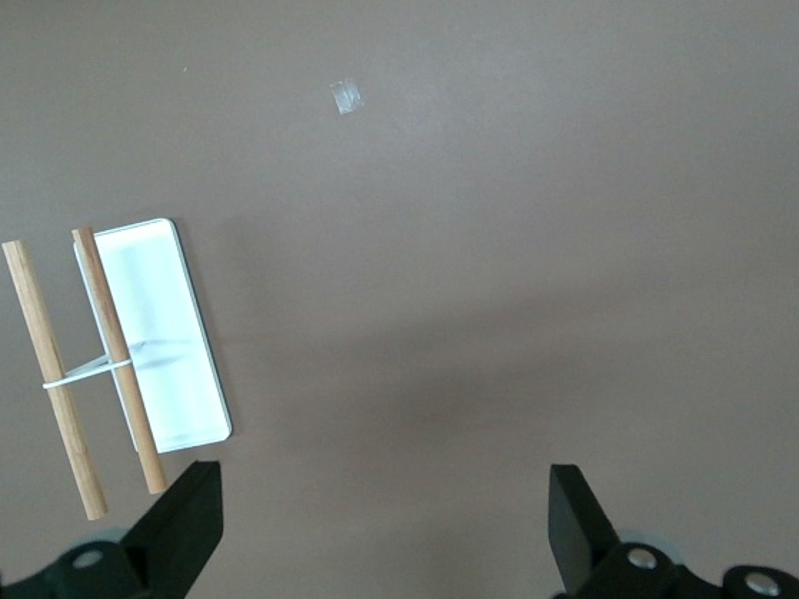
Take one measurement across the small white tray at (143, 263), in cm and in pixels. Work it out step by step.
Physical size ≈ 23.9 cm
Edges: (133, 225), (196, 445)
Size in the image = √((196 - 133)² + (445 - 225)²) = 229 px
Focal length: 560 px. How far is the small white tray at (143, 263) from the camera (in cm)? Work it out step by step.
Depth = focal length · physical size / size in the image = 560 · 23.9 / 229 = 58.4 cm
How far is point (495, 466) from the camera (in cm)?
58.1
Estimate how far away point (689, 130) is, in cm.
52.8
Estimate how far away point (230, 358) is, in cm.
57.6
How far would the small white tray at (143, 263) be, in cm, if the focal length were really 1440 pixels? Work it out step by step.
Depth = focal length · physical size / size in the image = 1440 · 23.9 / 229 = 150.3 cm
